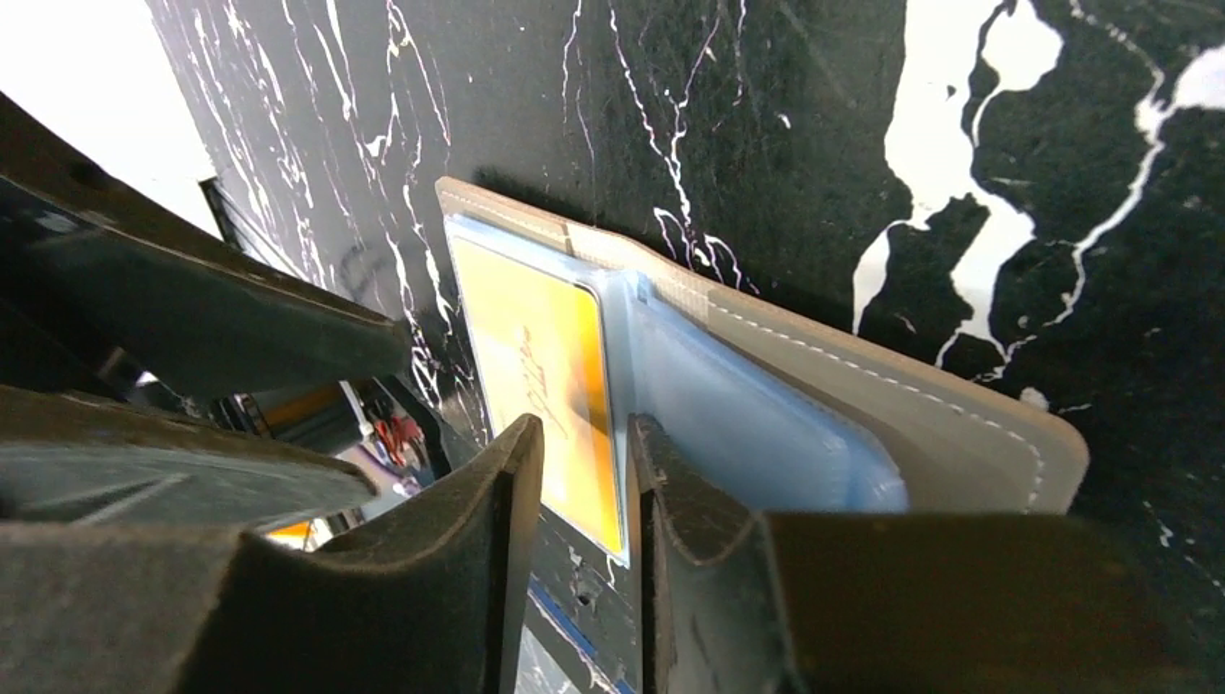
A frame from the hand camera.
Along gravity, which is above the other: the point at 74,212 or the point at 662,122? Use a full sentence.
Of the point at 74,212 and the point at 662,122, the point at 74,212 is higher.
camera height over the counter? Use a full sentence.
The lens's height over the counter is 8.0 centimetres.
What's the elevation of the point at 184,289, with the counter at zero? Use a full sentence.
The point at 184,289 is 7.4 centimetres above the counter.
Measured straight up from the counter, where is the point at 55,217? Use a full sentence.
Relative to the counter, the height of the point at 55,217 is 8.9 centimetres.
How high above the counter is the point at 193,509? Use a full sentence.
Relative to the counter, the height of the point at 193,509 is 9.3 centimetres.
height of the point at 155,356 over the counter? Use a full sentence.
The point at 155,356 is 8.7 centimetres above the counter.
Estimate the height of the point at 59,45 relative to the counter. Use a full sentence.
The point at 59,45 is 5.7 centimetres above the counter.
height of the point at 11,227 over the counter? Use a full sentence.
Relative to the counter, the height of the point at 11,227 is 9.7 centimetres.
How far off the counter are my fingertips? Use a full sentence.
The fingertips are 1.6 centimetres off the counter.
